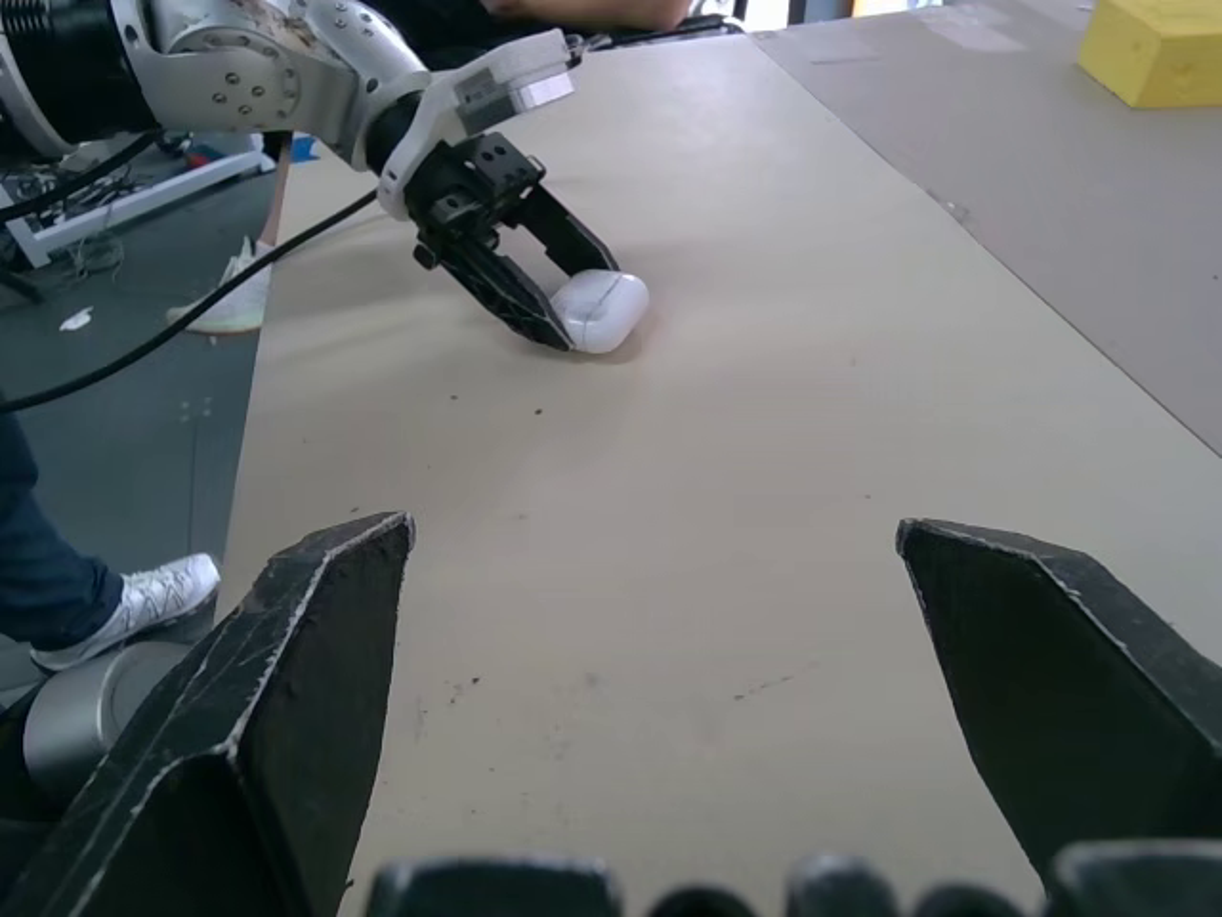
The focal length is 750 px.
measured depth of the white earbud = 34.4 cm
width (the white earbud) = 4.4 cm
